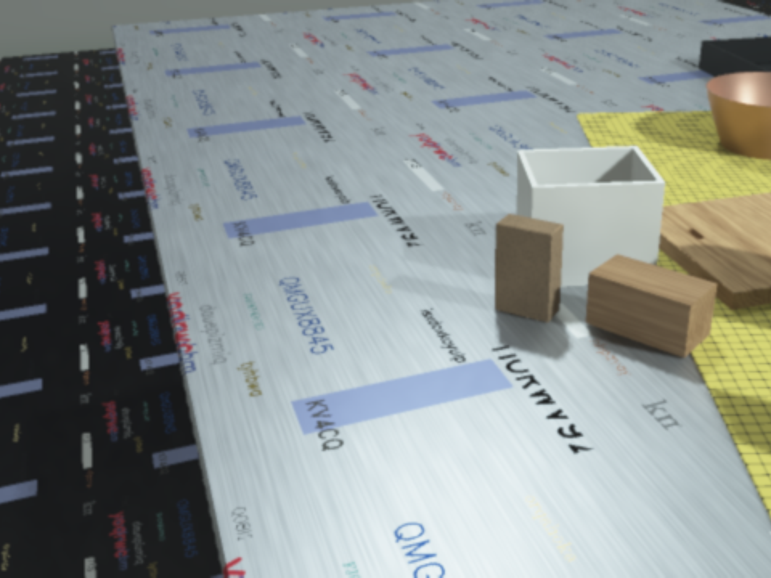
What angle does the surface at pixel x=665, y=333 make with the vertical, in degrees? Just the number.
0

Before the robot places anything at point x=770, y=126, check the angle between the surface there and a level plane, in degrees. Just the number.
71

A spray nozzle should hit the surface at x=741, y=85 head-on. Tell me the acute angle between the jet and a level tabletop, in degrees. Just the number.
18

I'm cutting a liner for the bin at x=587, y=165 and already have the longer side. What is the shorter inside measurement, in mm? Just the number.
67

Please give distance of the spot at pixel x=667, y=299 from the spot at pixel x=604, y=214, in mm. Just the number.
93

